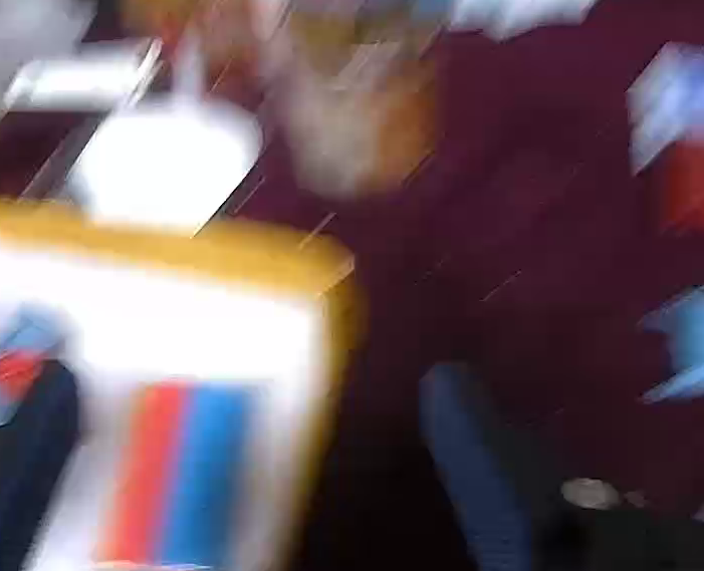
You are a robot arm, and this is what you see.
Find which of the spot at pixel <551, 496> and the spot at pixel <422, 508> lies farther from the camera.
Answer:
the spot at pixel <422, 508>
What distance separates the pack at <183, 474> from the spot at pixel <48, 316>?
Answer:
11.6 cm
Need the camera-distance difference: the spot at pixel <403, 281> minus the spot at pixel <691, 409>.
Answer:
5.4 cm
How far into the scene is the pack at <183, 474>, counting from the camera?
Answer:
21.9 cm
